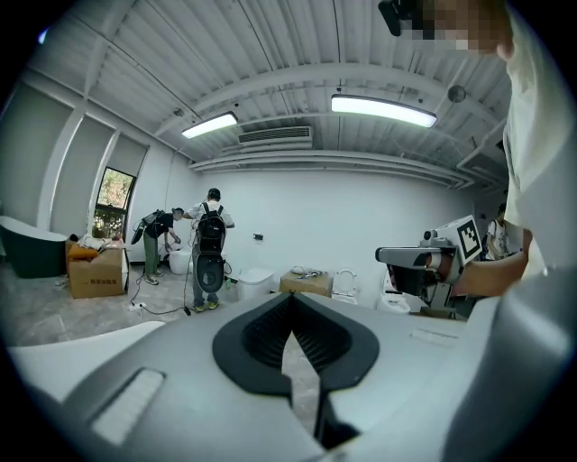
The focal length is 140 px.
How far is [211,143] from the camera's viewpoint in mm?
1671

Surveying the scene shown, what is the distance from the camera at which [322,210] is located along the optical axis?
5.550 feet

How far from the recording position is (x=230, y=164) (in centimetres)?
186.3

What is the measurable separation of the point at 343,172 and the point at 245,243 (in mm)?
1682

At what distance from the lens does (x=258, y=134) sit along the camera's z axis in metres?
1.461

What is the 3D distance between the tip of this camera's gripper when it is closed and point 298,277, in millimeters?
1285

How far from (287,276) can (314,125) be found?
1687 mm

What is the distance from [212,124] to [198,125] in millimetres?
181

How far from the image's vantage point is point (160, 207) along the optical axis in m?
1.683

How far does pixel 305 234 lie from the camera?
172.6 centimetres

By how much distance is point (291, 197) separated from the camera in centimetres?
180.6

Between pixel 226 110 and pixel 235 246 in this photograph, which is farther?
pixel 235 246

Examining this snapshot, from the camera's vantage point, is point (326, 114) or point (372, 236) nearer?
point (326, 114)

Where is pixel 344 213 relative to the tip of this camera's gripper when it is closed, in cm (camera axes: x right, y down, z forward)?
(71.8, -28.9, 150.7)

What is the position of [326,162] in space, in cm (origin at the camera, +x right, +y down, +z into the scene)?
(52.9, -91.8, 165.0)

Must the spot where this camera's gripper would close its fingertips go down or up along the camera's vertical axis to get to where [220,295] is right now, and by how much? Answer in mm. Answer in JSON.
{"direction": "down", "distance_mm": 717}

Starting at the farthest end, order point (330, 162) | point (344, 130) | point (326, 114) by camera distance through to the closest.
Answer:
point (330, 162) > point (344, 130) > point (326, 114)

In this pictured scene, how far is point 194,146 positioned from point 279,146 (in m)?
1.421

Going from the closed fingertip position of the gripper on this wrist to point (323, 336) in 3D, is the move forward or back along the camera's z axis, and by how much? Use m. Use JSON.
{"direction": "back", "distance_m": 0.038}

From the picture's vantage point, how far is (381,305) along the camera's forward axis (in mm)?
1278

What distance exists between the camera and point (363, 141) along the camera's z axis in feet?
4.514

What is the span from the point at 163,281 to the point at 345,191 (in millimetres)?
2680

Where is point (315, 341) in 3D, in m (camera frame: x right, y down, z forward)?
(0.020, 0.074, 0.077)

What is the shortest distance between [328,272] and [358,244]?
1.668ft

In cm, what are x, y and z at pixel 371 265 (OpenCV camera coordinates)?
(104.3, 41.1, 148.9)

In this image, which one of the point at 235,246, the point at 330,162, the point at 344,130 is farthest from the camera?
the point at 235,246
